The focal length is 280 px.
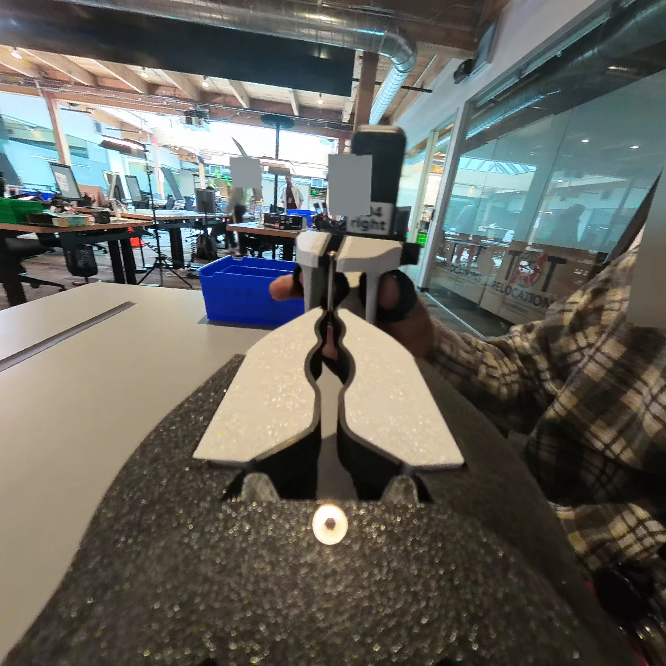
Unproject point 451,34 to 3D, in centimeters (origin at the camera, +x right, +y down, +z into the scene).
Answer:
(132.4, -333.0, 311.4)

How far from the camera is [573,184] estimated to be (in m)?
2.043

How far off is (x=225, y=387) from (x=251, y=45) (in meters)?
4.704

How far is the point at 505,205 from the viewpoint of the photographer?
2755 mm

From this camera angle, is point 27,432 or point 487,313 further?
point 487,313

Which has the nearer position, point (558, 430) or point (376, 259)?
point (376, 259)

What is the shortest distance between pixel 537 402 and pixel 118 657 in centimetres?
42.4

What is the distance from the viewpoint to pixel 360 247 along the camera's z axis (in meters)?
0.137

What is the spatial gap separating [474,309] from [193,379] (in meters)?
3.580

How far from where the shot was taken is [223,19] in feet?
9.356

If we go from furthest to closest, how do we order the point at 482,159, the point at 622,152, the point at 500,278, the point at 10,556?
the point at 482,159 → the point at 500,278 → the point at 622,152 → the point at 10,556

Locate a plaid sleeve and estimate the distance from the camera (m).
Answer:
(562,389), 0.316 m

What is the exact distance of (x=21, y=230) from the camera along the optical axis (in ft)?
5.418

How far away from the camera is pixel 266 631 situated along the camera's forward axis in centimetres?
3.8

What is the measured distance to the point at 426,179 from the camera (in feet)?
15.009

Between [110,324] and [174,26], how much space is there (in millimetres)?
4631

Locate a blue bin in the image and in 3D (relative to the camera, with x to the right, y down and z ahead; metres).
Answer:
[248, 292], at (-0.162, -0.079, 0.538)

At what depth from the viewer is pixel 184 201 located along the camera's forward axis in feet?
15.121

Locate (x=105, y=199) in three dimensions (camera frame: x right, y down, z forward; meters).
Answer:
(-2.585, -1.520, 3.176)
